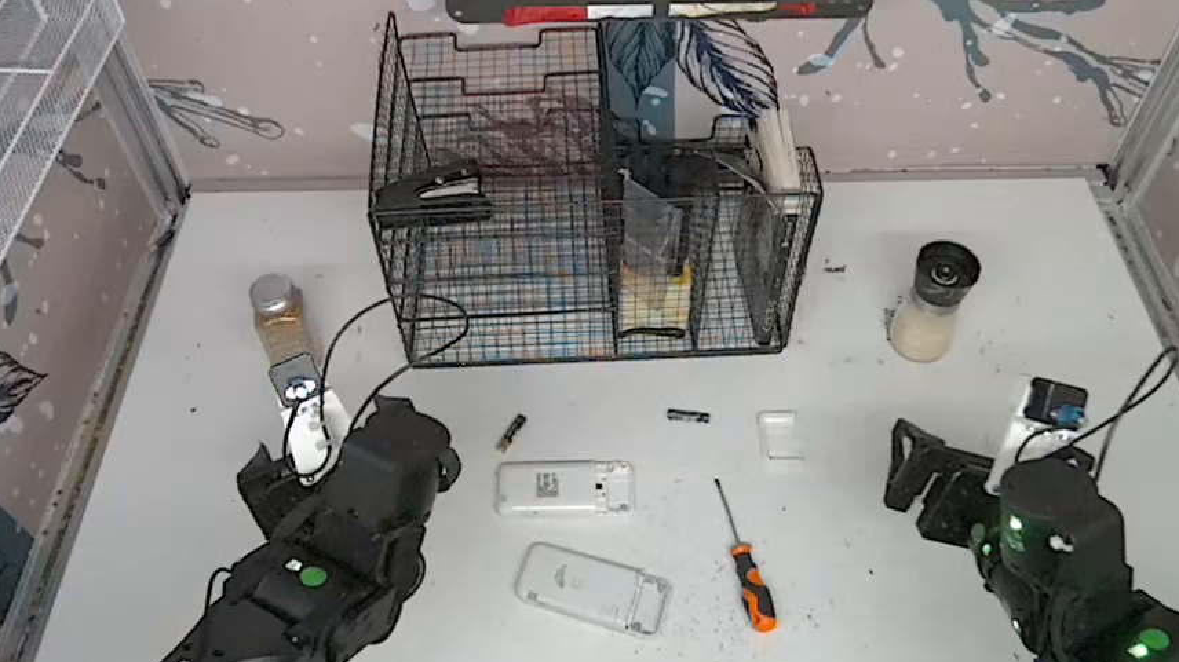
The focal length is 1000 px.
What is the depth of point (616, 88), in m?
1.18
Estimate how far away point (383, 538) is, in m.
0.62
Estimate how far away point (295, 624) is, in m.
0.56
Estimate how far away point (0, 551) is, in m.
0.94
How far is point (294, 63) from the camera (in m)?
1.15
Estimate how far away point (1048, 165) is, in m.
1.28
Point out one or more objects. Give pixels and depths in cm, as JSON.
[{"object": "black wire basket", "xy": [499, 212], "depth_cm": 89.0}, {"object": "black stapler in basket", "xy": [435, 197], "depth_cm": 90.2}, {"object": "black lid shaker jar", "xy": [944, 273], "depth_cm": 99.2}]
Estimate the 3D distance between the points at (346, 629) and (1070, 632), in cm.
43.8
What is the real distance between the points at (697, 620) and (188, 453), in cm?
52.7
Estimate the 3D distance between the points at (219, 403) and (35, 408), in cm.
17.4
